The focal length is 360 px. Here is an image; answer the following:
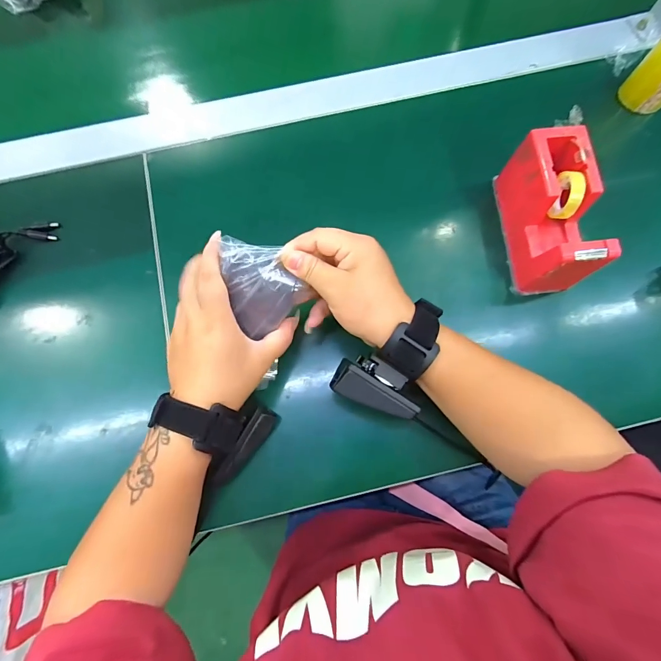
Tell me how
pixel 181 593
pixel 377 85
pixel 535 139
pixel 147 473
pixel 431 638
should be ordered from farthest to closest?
pixel 181 593 → pixel 377 85 → pixel 535 139 → pixel 147 473 → pixel 431 638

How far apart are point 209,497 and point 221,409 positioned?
9.8 centimetres

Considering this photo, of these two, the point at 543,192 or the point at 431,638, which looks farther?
the point at 543,192

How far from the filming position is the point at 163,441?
25.8cm

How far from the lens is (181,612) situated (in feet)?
2.762

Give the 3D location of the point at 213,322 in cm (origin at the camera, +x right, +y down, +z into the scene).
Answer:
(-8.6, -0.6, 26.5)

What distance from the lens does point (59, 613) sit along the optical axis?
0.246 m

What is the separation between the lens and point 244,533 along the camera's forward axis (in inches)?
37.77

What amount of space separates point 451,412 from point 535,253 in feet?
0.562

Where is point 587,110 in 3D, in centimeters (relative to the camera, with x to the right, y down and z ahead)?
(32.2, -27.5, 45.2)

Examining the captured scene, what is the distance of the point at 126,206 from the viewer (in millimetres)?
389

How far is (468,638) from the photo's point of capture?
197 mm

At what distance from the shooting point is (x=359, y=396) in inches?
11.18

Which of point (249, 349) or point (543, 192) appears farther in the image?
point (543, 192)

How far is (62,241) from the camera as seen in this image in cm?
38.3

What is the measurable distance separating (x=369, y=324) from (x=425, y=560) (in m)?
0.185

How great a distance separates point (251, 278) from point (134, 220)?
0.208 metres

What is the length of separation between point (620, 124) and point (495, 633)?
0.544m

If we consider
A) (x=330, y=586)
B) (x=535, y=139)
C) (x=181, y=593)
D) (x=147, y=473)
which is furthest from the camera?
(x=181, y=593)

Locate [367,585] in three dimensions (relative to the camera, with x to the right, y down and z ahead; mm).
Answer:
(29, 203, 287)

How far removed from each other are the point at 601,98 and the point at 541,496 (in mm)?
474

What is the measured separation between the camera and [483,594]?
0.225m

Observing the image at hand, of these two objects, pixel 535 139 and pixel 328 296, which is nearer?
pixel 328 296
